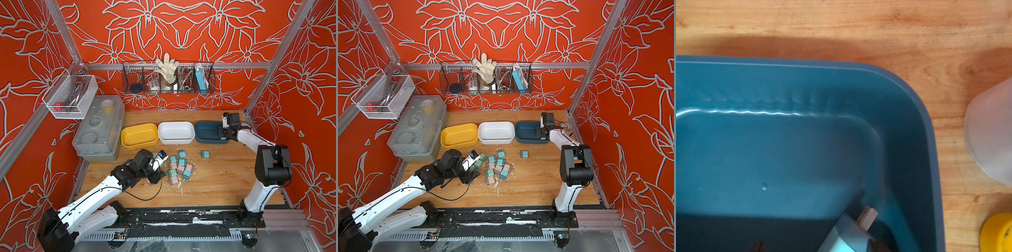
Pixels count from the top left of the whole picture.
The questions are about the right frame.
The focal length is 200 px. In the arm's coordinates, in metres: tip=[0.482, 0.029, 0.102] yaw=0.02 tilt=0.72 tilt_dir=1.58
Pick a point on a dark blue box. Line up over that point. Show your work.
Dark blue box: at (754, 83)
Spot straight below the gripper: (816, 225)
Error right in the image ≈ -0.050 m
Error up in the image ≈ 0.103 m
Image right, in the arm's axes = (cos(yaw), sin(yaw)) = (cos(0.02), sin(0.02)) = (1.000, 0.020)
Image up, in the arm's axes = (-sin(yaw), cos(yaw)) = (-0.020, 1.000)
Move = error right · image right + error up · image up = -0.050 · (1.000, 0.020) + 0.103 · (-0.020, 1.000) = (-0.052, 0.102) m
Target = tip + move = (0.482, 0.029) + (-0.052, 0.102) = (0.430, 0.131) m
Distance to move = √((-0.052)² + 0.102²) = 0.114 m
Lined up already (within 0.02 m)? 0.114 ≥ 0.02, so no
